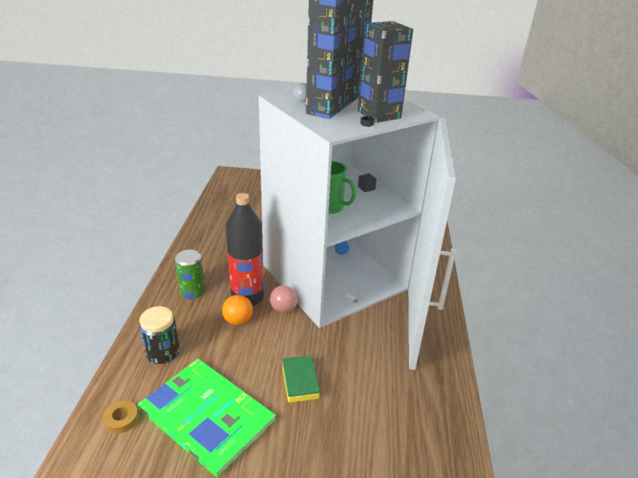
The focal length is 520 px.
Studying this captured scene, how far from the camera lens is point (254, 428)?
1.049m

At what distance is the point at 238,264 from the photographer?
129.0 cm

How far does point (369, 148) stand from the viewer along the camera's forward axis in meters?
1.410

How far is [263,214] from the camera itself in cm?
141.1

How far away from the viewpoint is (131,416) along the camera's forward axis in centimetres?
106.0

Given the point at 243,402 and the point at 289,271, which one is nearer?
the point at 243,402

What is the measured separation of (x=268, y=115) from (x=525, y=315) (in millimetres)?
1954

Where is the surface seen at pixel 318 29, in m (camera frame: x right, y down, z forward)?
(-0.001, -0.417, 1.036)

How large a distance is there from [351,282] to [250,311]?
1.038 feet

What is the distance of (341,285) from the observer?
56.90 inches

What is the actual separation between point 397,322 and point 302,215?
38.5cm

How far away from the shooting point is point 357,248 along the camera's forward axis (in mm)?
1595

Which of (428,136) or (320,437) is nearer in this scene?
(320,437)

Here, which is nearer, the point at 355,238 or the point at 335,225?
the point at 335,225

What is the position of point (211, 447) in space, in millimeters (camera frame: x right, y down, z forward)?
(-209, 405, 1011)

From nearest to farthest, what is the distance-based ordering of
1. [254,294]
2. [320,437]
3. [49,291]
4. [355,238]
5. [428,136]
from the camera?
1. [320,437]
2. [428,136]
3. [254,294]
4. [355,238]
5. [49,291]

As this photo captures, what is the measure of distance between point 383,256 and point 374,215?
0.817 ft

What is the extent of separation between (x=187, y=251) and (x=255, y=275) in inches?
7.64

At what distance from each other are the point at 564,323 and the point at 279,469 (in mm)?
2064

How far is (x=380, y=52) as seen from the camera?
103.9 centimetres

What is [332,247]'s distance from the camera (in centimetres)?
159.4

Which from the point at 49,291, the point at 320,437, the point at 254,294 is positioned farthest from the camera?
the point at 49,291

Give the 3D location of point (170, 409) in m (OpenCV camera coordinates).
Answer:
(-0.309, 0.353, 1.079)
